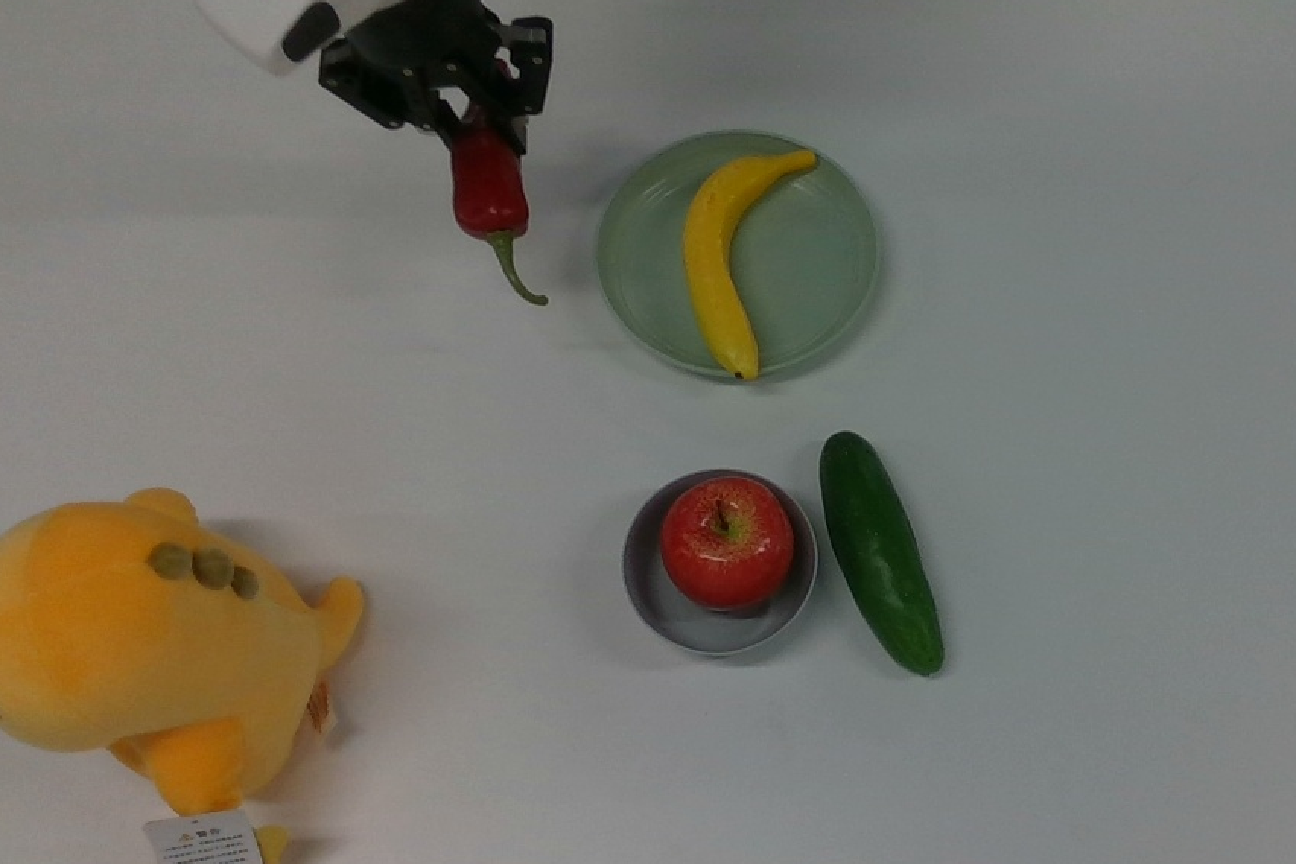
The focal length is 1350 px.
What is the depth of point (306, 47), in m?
0.663
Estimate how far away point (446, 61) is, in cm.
75.9
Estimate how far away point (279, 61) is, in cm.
65.6
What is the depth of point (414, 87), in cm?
78.0
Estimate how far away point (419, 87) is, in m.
0.780
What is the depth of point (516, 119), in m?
0.831
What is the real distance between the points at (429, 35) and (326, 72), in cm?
9.6
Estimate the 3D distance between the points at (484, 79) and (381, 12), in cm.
10.8
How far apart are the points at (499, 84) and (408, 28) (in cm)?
11.8
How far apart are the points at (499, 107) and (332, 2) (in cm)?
16.3
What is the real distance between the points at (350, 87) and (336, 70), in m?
0.013
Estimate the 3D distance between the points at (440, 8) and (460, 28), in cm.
2.2
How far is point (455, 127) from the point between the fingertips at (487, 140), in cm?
2.1
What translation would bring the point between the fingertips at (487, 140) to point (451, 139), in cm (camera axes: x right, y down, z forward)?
-1.8, 0.3, -1.9
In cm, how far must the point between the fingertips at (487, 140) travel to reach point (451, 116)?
2.7
